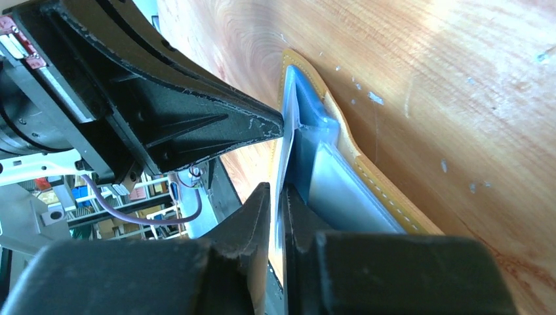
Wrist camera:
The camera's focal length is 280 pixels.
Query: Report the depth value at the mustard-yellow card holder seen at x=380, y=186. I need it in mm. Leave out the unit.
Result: 103
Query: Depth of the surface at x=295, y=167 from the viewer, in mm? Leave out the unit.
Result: 144
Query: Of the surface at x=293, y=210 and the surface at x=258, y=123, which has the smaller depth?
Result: surface at x=293, y=210
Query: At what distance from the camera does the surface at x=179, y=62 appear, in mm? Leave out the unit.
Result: 153
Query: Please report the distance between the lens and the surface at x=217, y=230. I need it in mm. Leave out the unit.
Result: 85
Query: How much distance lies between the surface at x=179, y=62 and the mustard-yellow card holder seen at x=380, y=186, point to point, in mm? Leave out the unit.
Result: 121
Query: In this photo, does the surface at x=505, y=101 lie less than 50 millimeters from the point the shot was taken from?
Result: no
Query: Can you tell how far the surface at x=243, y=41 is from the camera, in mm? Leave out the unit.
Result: 220
